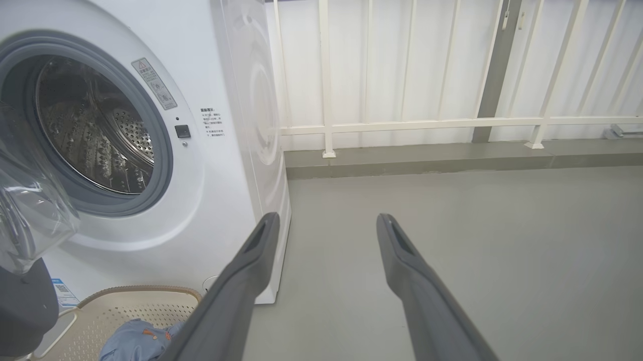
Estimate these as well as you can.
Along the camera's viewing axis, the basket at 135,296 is 0.51 meters out.
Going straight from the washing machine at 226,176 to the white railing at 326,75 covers 0.82 meters.
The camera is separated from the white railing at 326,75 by 1.08 meters.
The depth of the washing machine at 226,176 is 0.43 meters.
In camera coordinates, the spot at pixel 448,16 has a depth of 1.03 meters.
